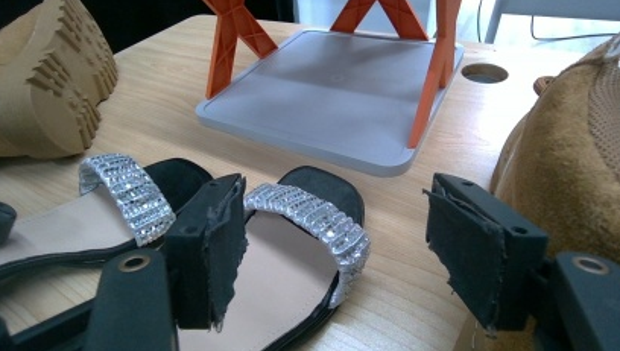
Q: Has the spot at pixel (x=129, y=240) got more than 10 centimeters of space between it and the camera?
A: yep
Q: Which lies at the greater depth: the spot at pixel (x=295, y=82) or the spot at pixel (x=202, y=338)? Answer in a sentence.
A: Of the pair the spot at pixel (x=295, y=82) and the spot at pixel (x=202, y=338), the one farther out is the spot at pixel (x=295, y=82).
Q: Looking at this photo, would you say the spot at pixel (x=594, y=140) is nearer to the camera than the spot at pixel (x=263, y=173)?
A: yep
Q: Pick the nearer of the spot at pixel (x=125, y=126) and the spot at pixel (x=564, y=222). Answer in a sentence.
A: Weighing the spot at pixel (x=125, y=126) against the spot at pixel (x=564, y=222) for camera distance, the nearer is the spot at pixel (x=564, y=222).
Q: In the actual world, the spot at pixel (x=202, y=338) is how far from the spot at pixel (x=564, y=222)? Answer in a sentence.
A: The segment joining the spot at pixel (x=202, y=338) and the spot at pixel (x=564, y=222) has a length of 17.3 centimeters.
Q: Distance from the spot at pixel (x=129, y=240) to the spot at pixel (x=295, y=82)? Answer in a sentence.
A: As the crow flies, the spot at pixel (x=295, y=82) to the spot at pixel (x=129, y=240) is 24.8 centimeters.
